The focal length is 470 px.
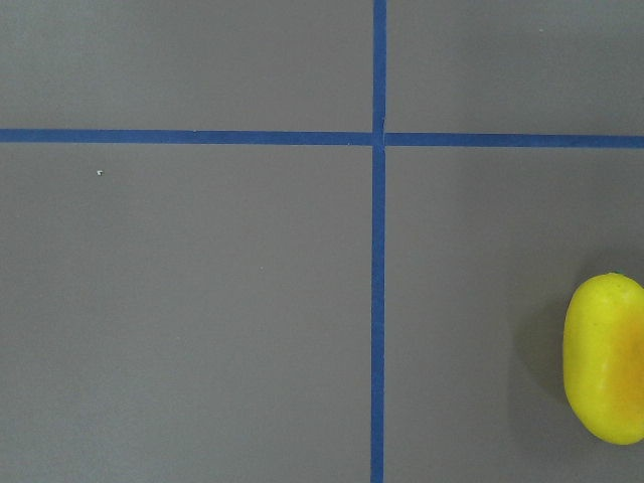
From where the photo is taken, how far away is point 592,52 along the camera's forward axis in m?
0.36

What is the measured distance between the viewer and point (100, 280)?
0.35 metres

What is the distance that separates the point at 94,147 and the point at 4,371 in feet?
0.60

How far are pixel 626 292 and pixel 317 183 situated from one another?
22.5 centimetres

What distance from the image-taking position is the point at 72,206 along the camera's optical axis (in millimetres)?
350

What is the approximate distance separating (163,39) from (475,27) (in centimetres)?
23.5

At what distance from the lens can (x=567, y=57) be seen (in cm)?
35.6

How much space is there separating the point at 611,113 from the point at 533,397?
227mm

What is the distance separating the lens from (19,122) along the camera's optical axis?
34.8cm

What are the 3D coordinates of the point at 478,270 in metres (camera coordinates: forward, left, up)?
(0.358, -0.119, -0.020)

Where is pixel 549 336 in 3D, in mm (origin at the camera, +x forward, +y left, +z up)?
(361, -175, -71)

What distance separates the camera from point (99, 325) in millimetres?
352

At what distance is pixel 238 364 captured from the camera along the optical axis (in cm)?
35.5

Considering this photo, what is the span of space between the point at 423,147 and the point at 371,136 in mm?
40

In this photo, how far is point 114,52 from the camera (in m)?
0.35

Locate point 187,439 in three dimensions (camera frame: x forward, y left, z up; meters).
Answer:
(0.355, 0.102, -0.148)

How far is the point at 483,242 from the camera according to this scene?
35.8cm
